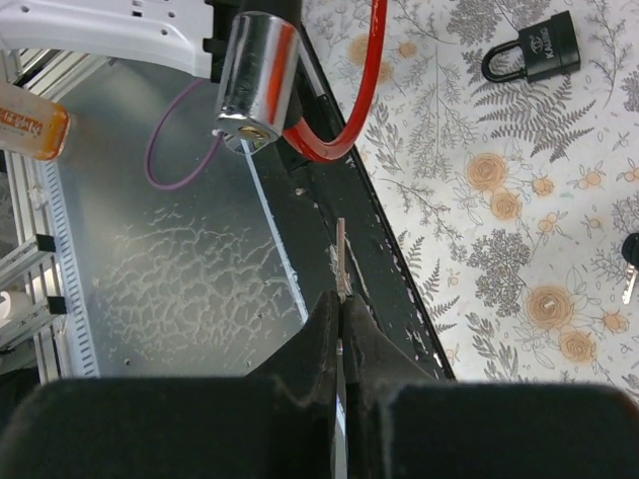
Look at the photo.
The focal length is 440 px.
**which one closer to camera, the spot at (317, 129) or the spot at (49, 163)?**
Of the spot at (317, 129) and the spot at (49, 163), the shallower in depth is the spot at (317, 129).

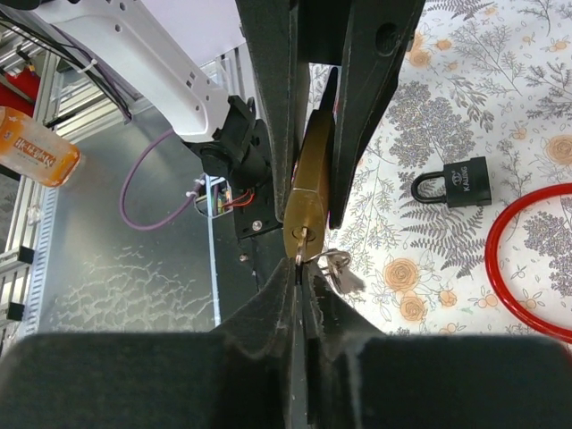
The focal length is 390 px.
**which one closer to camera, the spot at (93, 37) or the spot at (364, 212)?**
Of the spot at (93, 37) and the spot at (364, 212), the shallower in depth is the spot at (93, 37).

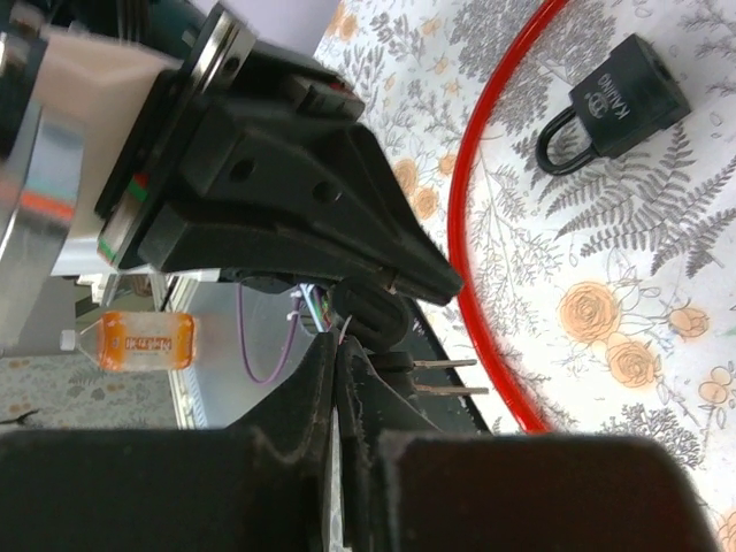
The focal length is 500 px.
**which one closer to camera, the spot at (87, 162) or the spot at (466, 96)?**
Of the spot at (87, 162) and the spot at (466, 96), the shallower in depth is the spot at (87, 162).

